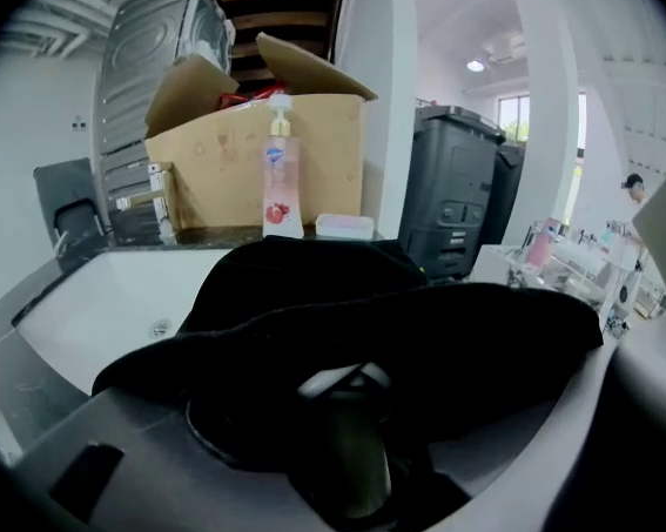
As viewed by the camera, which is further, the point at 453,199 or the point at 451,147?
the point at 453,199

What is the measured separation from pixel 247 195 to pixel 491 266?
75.5 centimetres

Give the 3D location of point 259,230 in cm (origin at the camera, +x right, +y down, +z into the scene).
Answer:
(-17.0, -7.9, 38.5)

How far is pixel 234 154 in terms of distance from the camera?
301mm

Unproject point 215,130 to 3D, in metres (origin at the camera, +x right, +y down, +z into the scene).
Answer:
(-0.244, -0.271, 0.266)

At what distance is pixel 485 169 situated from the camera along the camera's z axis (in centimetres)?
66.7

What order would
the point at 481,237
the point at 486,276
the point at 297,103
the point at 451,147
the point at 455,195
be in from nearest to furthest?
the point at 297,103, the point at 486,276, the point at 451,147, the point at 455,195, the point at 481,237

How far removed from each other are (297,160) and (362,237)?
199 millimetres

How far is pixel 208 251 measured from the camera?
1.022 feet

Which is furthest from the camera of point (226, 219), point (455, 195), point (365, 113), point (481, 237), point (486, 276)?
point (481, 237)

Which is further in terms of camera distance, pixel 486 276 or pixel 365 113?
pixel 486 276

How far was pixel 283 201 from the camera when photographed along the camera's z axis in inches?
11.94

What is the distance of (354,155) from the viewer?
0.332 m

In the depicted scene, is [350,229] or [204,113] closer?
[350,229]

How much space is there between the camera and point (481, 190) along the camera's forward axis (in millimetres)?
722

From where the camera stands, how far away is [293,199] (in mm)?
312

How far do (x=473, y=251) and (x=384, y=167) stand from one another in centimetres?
79.9

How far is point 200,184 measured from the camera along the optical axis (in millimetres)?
332

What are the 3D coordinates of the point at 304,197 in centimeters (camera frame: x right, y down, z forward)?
(-6.4, -15.3, 38.0)

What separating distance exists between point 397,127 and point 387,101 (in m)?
0.112

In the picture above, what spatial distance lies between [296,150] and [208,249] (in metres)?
0.256

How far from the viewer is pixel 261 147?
29.8 centimetres

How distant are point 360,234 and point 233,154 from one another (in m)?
0.318
